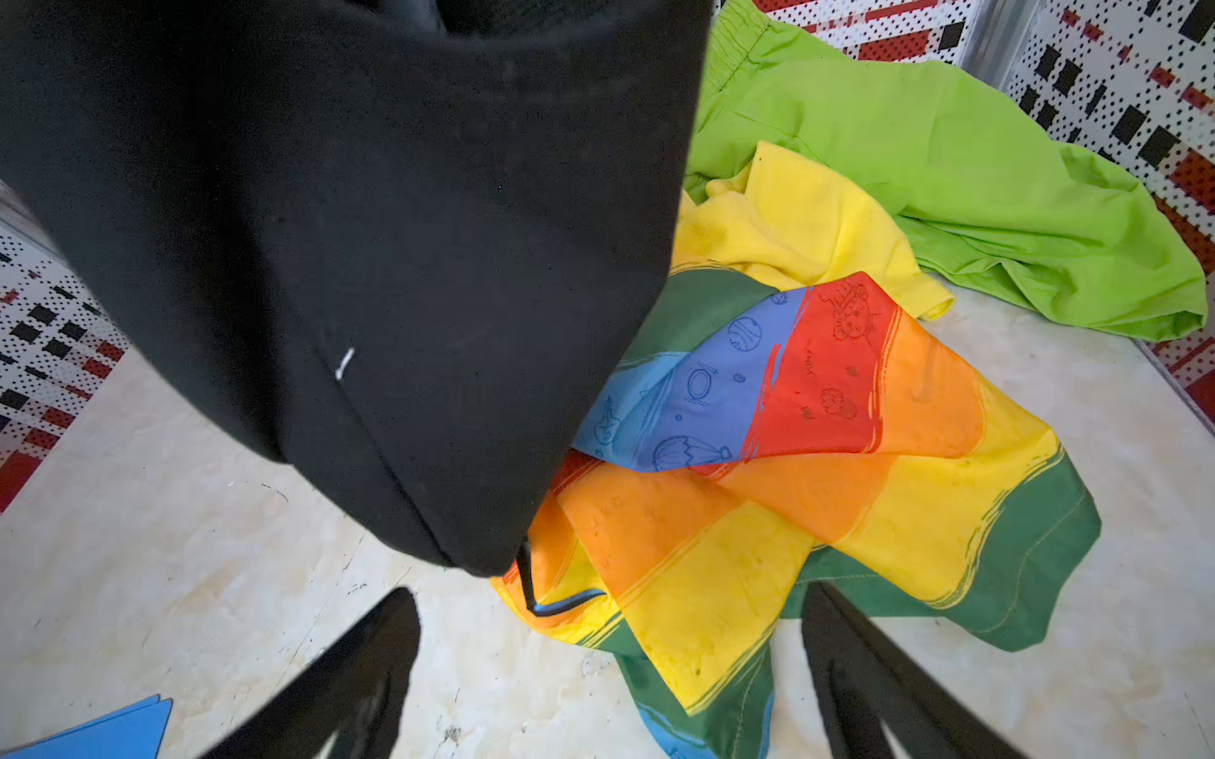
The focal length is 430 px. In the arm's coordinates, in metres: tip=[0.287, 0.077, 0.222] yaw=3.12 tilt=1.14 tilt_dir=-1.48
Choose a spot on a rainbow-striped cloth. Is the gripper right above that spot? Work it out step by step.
Rainbow-striped cloth: pixel (795, 444)
Going straight down, the gripper lands at: (676, 669)
Offset right in the picture ~ 0.070 m
Offset up in the picture ~ 0.082 m
Picture right, in the arm's axes = (cos(yaw), sin(yaw)) = (cos(3.12), sin(3.12)) = (-1.000, 0.022)
Picture up, in the arm's axes = (-sin(yaw), cos(yaw)) = (-0.022, -1.000)
Move = offset right * picture right + offset up * picture up = 0.070 * (-1.000, 0.022) + 0.082 * (-0.022, -1.000) = (-0.072, -0.080) m
Goal = tip + move = (0.287, 0.077) + (-0.072, -0.080) = (0.215, -0.003) m
Length of the move = sqrt((-0.072)**2 + (-0.080)**2) = 0.108 m
Lined up (within 0.02 m)? 0.108 >= 0.02, so no
